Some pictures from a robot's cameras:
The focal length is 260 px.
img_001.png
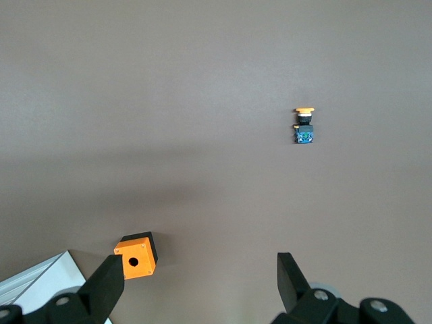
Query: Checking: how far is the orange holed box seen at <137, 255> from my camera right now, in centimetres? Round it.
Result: roughly 57 centimetres
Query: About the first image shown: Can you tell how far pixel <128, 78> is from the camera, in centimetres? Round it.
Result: roughly 57 centimetres
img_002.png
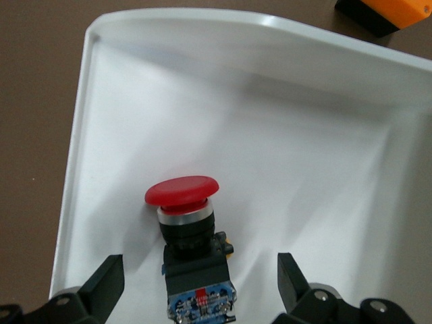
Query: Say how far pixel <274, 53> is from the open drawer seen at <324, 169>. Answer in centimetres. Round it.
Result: roughly 9 centimetres
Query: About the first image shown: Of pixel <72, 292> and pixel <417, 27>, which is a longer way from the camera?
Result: pixel <417, 27>
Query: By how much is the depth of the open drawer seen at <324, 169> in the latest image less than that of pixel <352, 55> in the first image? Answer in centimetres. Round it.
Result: 39 centimetres
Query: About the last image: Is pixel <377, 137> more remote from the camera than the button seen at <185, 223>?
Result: yes
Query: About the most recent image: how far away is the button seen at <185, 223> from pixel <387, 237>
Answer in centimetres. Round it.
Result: roughly 15 centimetres
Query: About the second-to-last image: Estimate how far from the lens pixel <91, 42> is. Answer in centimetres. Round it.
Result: roughly 55 centimetres
